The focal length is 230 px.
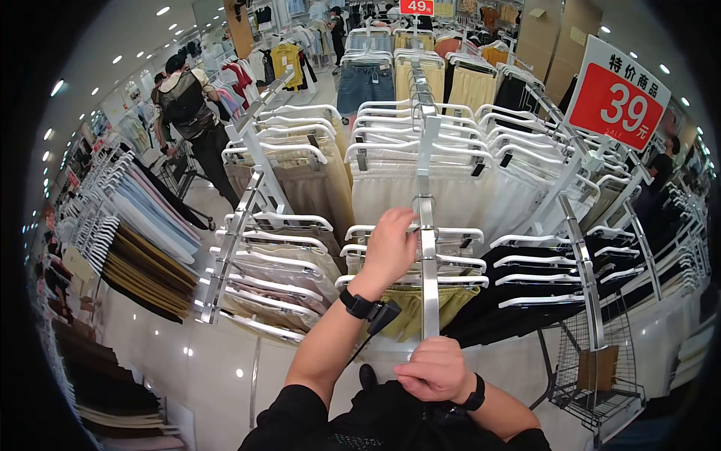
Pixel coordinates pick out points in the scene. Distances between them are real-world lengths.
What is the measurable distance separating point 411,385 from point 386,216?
11.50 inches

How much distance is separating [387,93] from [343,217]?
1.227 m

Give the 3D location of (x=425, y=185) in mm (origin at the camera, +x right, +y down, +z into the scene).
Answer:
(105, -96, 476)

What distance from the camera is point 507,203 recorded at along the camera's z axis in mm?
631

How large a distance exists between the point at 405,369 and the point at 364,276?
0.177 m

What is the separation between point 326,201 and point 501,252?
1.667ft

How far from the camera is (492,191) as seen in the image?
24.59 inches

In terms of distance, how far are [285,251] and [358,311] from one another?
0.346 meters

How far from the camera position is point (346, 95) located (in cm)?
153.6

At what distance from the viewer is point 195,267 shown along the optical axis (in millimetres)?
1478

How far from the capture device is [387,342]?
1403mm

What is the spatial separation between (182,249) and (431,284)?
1929 mm

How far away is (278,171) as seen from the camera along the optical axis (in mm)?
604

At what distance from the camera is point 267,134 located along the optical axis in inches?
21.61

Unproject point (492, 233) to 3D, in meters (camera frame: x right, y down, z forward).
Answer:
(0.424, 0.009, 0.758)

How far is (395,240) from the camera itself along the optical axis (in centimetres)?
38.6

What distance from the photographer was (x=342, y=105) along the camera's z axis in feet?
5.181

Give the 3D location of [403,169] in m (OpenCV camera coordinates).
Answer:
(0.068, -0.148, 0.541)
